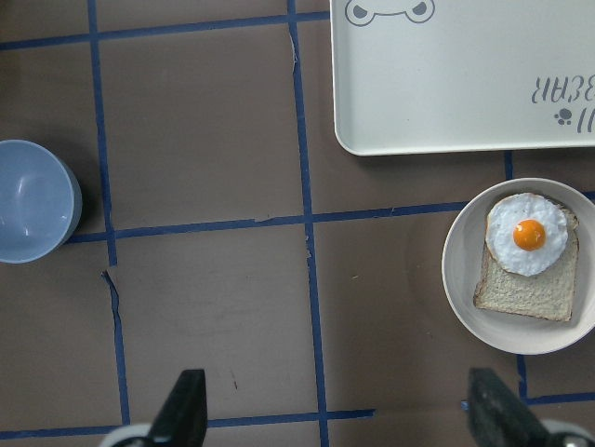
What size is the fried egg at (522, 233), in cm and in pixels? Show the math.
True size ~ 9.0 cm
Edge pixels: (487, 224), (566, 244)
Size in the image = sqrt((566 - 487)**2 + (244 - 224)**2) = 81 px
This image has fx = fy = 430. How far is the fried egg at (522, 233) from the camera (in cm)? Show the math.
Distance from the camera = focal length * true size / size in the image = 430 * 9.0 / 81 = 47.8 cm
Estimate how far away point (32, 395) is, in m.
0.531
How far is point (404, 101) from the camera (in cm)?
51.0
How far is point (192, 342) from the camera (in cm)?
52.4
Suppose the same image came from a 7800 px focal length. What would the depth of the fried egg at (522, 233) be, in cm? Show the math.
Distance from the camera = focal length * true size / size in the image = 7800 * 9.0 / 81 = 866.7 cm
